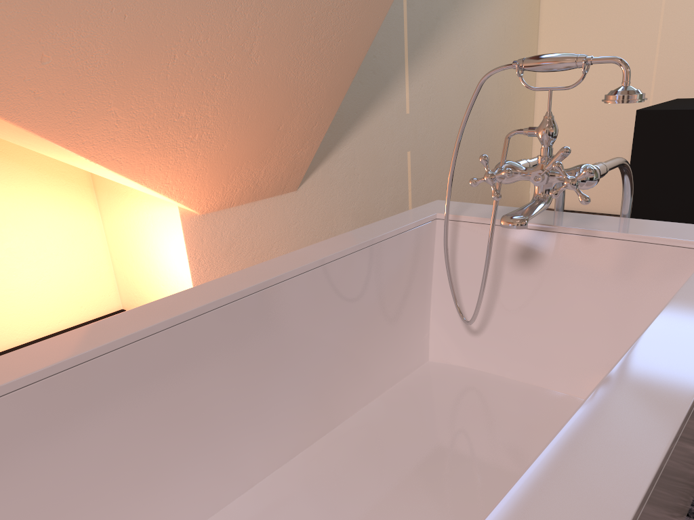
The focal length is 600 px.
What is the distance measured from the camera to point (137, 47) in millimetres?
1420

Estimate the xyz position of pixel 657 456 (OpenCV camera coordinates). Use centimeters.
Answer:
(29, 16, 56)

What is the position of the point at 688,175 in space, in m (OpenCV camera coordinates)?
(1.56, -0.50, 2.74)

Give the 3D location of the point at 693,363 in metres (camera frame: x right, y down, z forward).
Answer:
(0.41, 0.09, 0.72)

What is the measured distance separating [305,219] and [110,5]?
139 cm

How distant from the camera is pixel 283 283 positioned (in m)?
1.14

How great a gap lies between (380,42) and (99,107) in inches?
65.4

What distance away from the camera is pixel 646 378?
0.69 metres

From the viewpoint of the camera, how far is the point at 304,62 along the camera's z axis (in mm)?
1896

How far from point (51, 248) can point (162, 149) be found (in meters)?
0.86

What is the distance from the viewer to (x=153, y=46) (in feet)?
4.76

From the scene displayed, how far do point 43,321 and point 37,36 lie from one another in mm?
1414

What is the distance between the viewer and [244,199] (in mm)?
2285

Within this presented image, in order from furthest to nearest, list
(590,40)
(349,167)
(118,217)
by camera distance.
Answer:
1. (590,40)
2. (349,167)
3. (118,217)

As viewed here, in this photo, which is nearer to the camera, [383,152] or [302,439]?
[302,439]

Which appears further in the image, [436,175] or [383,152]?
[436,175]

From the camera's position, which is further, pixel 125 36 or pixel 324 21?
pixel 324 21

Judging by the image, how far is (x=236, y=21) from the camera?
157cm

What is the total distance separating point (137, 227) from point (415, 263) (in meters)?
1.27

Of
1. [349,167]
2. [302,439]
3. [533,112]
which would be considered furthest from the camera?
[533,112]

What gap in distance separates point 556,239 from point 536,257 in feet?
0.21

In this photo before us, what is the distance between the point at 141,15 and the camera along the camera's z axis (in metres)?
1.36

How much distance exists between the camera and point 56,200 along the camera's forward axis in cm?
230
